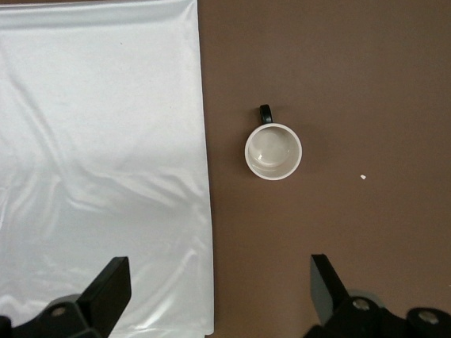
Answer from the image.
| TCP approach distance the mug near [273, 151] | 0.435 metres |
| the mug near [273, 151] L/R of the fingertips | right |
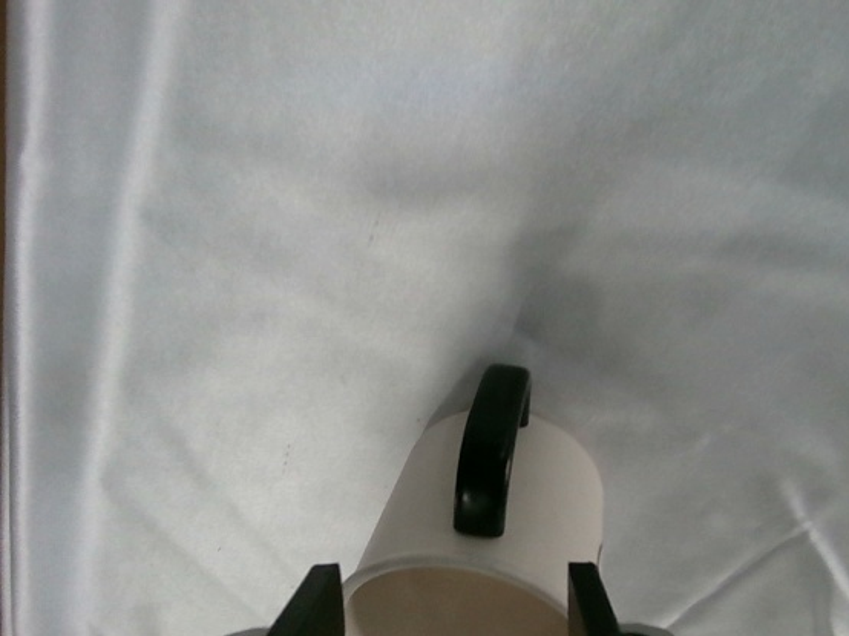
| TCP approach distance the mug near [457, 589] | 0.055 metres |
